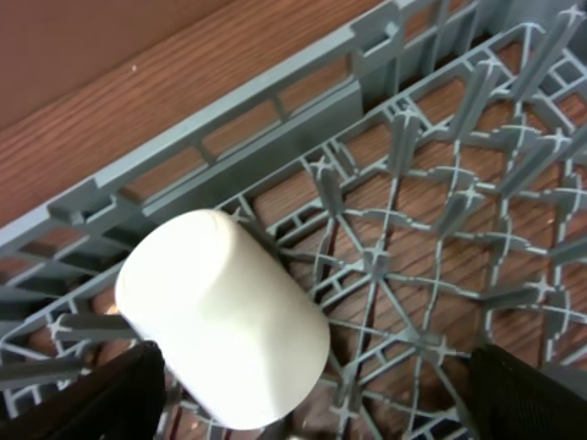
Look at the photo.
[request] From this vantage point, how far off is the grey dish rack at (503, 209)? Tell me briefly.
[reply] 10.2 inches or so.
[request] Is point (142, 323) further back in the scene than point (215, 152)?
[reply] nope
[request] Estimate the distance between the camera and the cup at (221, 319). Tell me briefly.
[reply] Close to 6.2 inches.
